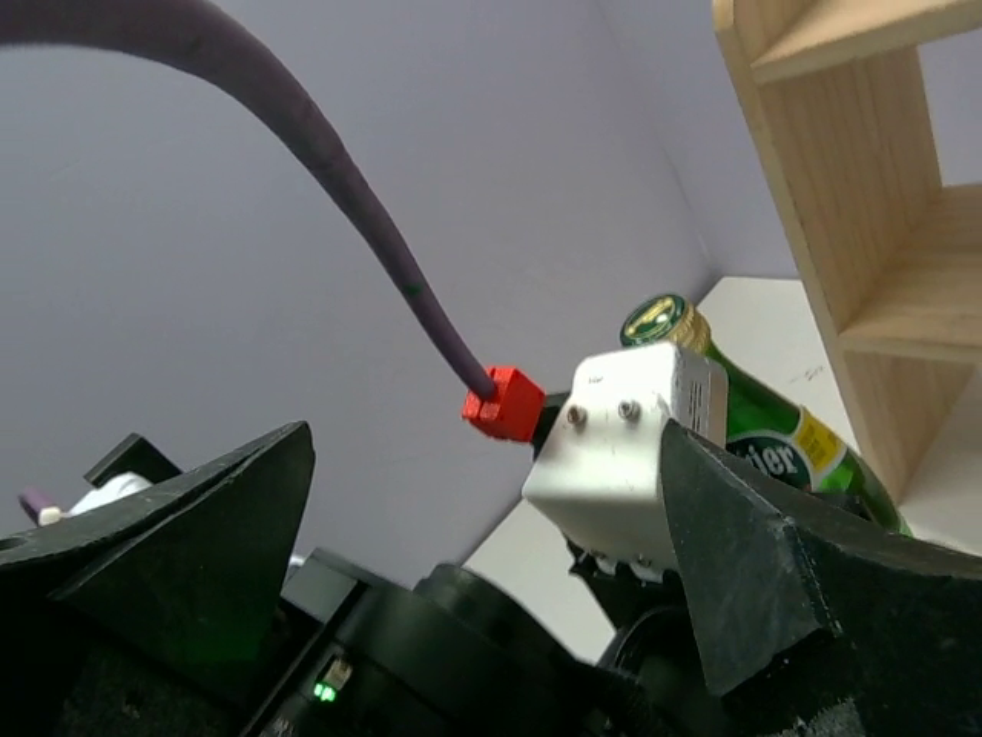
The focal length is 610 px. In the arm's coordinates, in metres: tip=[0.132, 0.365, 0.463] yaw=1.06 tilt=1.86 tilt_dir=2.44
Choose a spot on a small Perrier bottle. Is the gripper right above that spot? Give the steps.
Small Perrier bottle: at (772, 433)
Where the gripper would land: (641, 637)
Error right in the image ~ 0.064 m
Error up in the image ~ 0.049 m
Image right, in the arm's axes = (cos(yaw), sin(yaw)) = (cos(1.06), sin(1.06)) = (0.489, 0.872)
Image up, in the arm's axes = (-sin(yaw), cos(yaw)) = (-0.872, 0.489)
Move = error right * image right + error up * image up = 0.064 * (0.489, 0.872) + 0.049 * (-0.872, 0.489) = (-0.011, 0.080) m
New position = tip + move = (0.132, 0.365) + (-0.011, 0.080) = (0.121, 0.445) m
Length of the move = sqrt((-0.011)**2 + 0.080**2) = 0.081 m
Lined up (within 0.02 m)? 0.081 >= 0.02, so no
